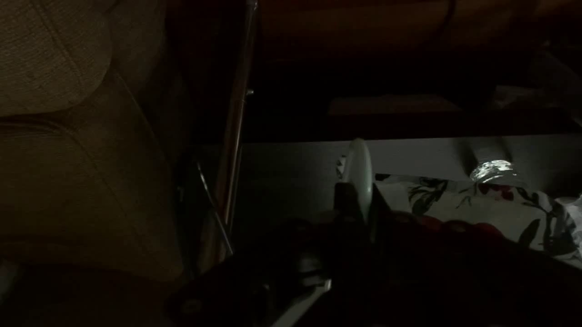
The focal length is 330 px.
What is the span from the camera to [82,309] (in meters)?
0.783

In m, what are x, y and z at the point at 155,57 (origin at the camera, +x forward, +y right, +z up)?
(0.571, -0.237, 0.184)

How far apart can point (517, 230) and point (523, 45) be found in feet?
2.363

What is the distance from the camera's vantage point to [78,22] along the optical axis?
1.140ft

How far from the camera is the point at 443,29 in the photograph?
2.473ft

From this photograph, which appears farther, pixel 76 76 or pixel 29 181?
pixel 29 181

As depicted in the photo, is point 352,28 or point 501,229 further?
point 352,28

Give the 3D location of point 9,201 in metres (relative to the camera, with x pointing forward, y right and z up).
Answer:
(0.497, -0.423, -0.056)

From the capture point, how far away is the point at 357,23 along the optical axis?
73.7 cm

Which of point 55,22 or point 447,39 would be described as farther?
point 447,39

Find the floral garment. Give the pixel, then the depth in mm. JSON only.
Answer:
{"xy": [481, 205], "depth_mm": 294}

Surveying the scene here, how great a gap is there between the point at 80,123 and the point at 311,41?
52.8 centimetres

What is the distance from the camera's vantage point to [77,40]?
0.347 meters

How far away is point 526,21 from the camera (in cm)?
74.4

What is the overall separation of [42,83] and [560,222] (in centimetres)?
48.5

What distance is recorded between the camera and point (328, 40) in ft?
2.514

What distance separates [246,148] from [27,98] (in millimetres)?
257

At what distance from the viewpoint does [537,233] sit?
0.257m
